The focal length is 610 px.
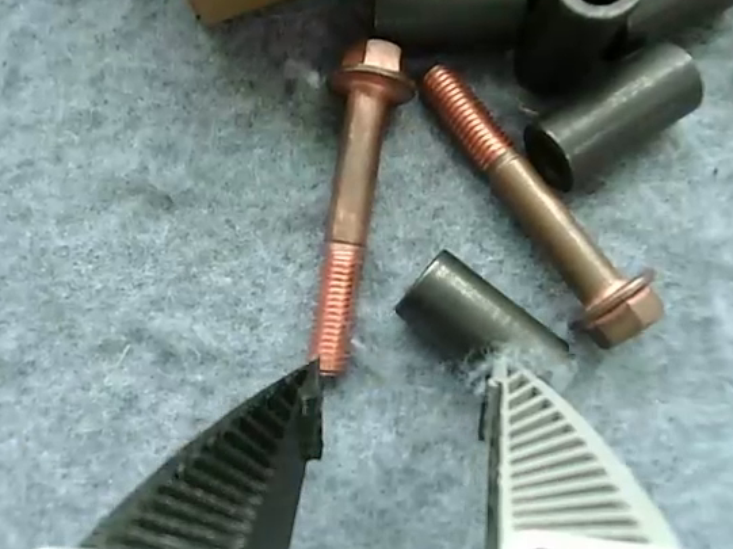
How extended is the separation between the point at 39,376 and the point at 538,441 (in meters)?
0.11

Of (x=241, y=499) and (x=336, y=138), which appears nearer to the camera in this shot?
(x=241, y=499)

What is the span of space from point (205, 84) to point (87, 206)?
4.1cm

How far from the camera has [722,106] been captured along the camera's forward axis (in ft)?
0.47

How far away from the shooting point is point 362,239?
136mm

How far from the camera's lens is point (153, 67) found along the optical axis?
152mm

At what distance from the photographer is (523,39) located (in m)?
0.14

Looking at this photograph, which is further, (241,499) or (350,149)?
(350,149)

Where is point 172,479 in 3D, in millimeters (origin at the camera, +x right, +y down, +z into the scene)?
(-30, 32, 93)

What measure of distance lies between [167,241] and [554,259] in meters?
0.09

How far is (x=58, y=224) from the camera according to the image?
5.79 inches

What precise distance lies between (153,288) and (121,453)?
3.9cm

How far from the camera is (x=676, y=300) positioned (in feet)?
0.46

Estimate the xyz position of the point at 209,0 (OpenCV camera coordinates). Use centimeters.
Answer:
(-3.6, -6.2, 14.1)

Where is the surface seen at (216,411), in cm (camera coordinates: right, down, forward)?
(-3.5, 3.2, 14.0)

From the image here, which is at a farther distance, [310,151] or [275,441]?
[310,151]

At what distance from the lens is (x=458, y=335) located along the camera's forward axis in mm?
129

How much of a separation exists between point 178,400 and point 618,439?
0.326ft

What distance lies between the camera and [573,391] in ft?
0.45

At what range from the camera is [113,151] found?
0.15 m

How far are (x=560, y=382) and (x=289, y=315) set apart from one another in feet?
0.20
